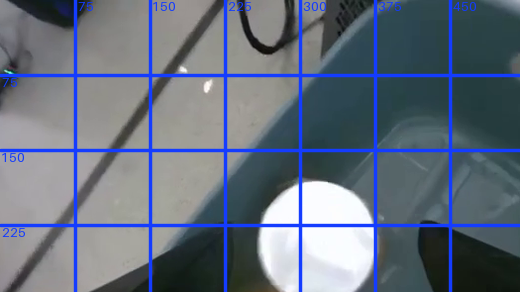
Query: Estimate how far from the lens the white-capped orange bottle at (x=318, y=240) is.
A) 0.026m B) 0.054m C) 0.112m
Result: C
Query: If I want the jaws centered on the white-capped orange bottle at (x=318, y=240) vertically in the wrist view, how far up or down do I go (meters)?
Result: 0.003m down
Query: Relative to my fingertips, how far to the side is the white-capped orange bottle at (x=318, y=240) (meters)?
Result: 0.003m to the left
